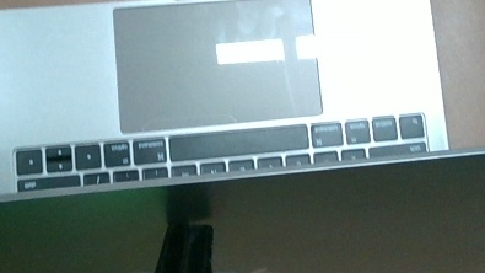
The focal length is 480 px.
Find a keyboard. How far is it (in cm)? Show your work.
Position in the image: (321, 143)
Edges: (15, 170), (424, 134)
Apparent span = sqrt((424 - 15)**2 + (170 - 134)**2) = 411 px
Actual span ~ 27.3 cm
Distance from the camera = focal length * actual span / apparent span = 480 * 27.3 / 411 = 31.9 cm
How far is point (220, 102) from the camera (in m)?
0.32
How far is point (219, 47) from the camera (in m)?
0.32
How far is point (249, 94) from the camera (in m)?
0.32
